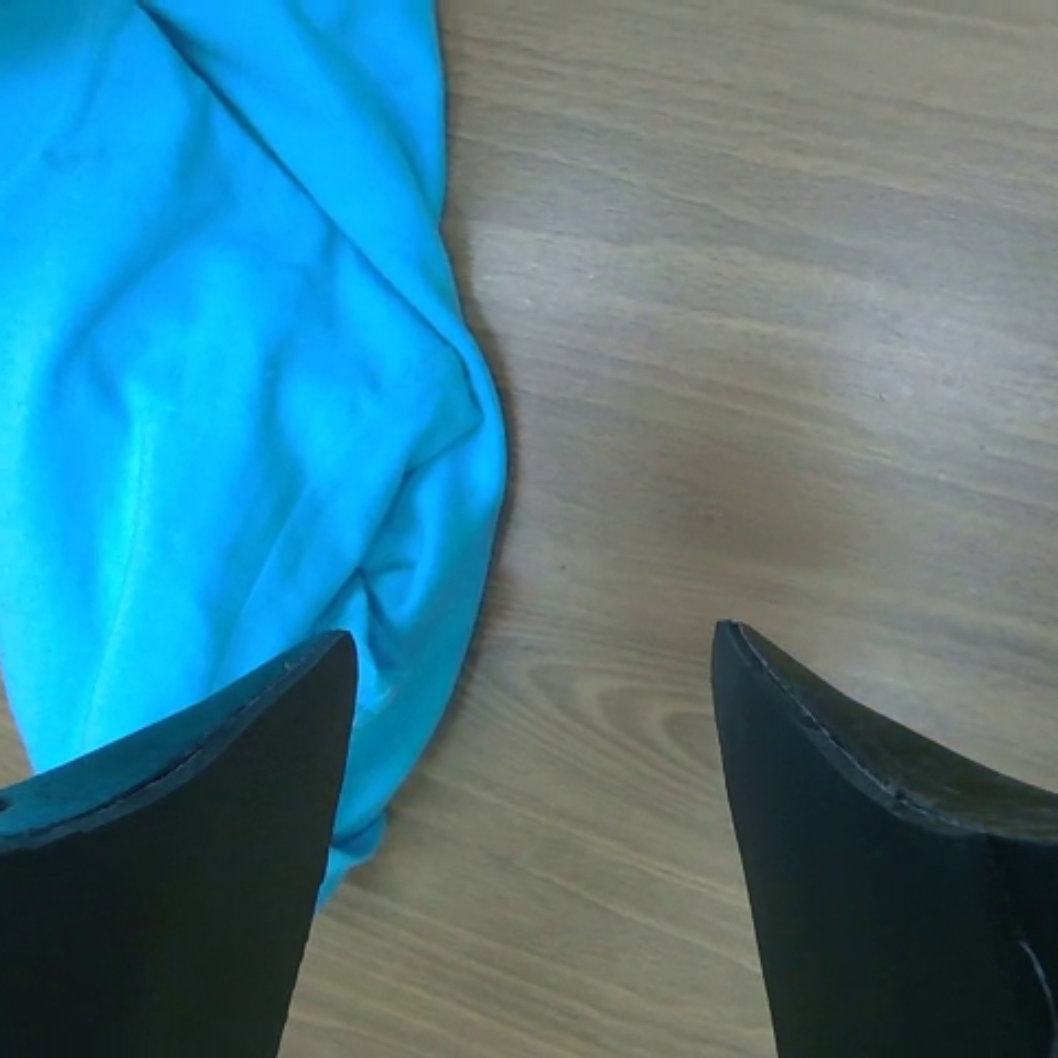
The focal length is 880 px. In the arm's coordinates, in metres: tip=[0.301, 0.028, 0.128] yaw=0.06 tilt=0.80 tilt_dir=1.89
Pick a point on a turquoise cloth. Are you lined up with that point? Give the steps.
Turquoise cloth: at (157, 329)
Where the gripper would land if lowered straight down: (637, 565)
Gap right in the picture ≈ -0.109 m
Gap up in the picture ≈ 0.065 m
Picture right, in the arm's axes = (cos(yaw), sin(yaw)) = (cos(0.06), sin(0.06)) = (0.998, 0.060)
Picture up, in the arm's axes = (-sin(yaw), cos(yaw)) = (-0.060, 0.998)
Move = gap right * picture right + gap up * picture up = -0.109 * (0.998, 0.060) + 0.065 * (-0.060, 0.998) = (-0.113, 0.058) m
Goal = tip + move = (0.301, 0.028) + (-0.113, 0.058) = (0.188, 0.086) m
Length of the move = sqrt((-0.113)^2 + 0.058^2) = 0.127 m
Lined up (within 0.02 m)? 0.127 >= 0.02, so no
